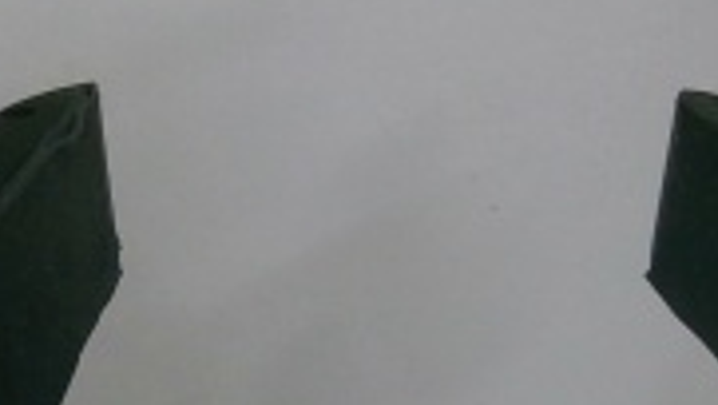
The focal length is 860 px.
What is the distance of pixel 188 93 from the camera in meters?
0.18

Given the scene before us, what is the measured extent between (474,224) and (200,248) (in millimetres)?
58

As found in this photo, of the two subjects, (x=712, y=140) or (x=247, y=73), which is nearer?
(x=712, y=140)

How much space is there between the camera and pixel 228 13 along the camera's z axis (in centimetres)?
19.8

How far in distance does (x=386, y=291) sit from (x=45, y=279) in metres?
0.09

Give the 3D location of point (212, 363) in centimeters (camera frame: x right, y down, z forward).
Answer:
(-2.7, 2.9, 15.5)

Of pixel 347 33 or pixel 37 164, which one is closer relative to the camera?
pixel 37 164

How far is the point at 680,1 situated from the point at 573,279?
10.1 centimetres

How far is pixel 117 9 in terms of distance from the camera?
0.626ft

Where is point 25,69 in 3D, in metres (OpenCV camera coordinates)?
(-0.070, -0.028, 0.177)

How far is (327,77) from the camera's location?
0.20 m

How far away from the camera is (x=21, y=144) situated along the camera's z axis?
0.288 feet

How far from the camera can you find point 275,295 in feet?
0.54

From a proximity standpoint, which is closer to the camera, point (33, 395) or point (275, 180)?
point (33, 395)

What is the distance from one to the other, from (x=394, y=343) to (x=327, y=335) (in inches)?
0.51

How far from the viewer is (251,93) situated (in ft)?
0.62

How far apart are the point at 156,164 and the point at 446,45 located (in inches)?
3.08

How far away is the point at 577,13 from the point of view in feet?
0.74

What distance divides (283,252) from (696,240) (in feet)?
0.28

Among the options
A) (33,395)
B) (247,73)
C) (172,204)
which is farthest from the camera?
(247,73)

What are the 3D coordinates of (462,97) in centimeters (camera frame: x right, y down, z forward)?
(2.4, -2.5, 20.2)

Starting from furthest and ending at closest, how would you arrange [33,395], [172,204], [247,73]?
[247,73], [172,204], [33,395]

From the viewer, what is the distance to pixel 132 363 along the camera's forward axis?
152 millimetres
